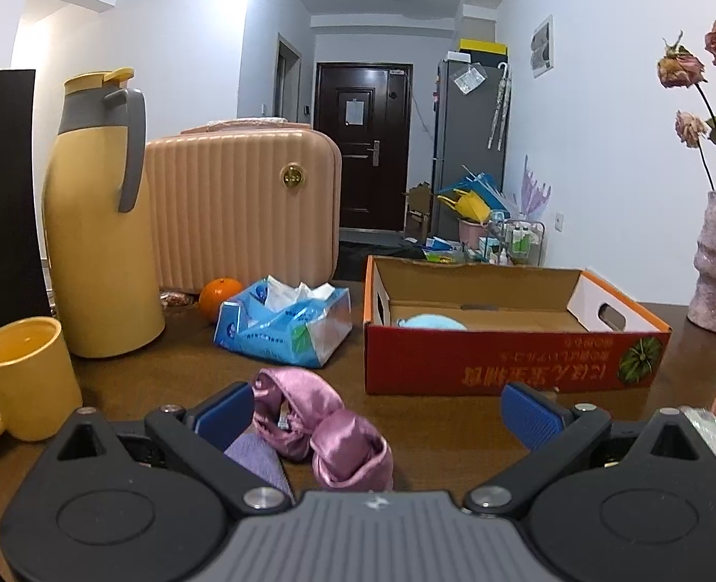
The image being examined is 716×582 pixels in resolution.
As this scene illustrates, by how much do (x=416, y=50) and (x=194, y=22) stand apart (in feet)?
9.245

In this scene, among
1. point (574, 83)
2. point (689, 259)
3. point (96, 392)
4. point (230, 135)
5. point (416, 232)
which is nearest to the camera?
point (96, 392)

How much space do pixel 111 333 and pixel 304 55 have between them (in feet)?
14.532

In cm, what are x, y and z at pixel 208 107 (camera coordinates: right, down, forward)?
(-109.9, -131.9, 244.3)

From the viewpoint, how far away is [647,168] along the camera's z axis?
97.5 cm

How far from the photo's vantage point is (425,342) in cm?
32.2

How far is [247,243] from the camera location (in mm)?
504

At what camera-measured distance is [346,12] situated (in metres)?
3.692

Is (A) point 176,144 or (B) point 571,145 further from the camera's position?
(B) point 571,145

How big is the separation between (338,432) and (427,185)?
14.417ft

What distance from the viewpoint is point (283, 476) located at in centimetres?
23.2

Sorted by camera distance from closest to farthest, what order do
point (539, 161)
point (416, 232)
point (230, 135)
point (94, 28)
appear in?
point (230, 135), point (539, 161), point (94, 28), point (416, 232)

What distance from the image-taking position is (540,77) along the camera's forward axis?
193.4 cm

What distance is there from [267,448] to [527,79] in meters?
2.719

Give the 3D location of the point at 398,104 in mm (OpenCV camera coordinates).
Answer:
(469, -2270, 4345)

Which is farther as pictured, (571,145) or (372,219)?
(372,219)

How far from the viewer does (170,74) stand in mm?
2366

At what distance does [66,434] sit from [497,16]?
4.024 metres

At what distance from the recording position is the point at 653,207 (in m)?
0.959

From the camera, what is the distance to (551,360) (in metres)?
0.325

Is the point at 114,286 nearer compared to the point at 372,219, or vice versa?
the point at 114,286

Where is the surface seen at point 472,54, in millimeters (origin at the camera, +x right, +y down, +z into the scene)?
(908, -1927, 2646)

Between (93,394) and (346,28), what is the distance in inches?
192.09
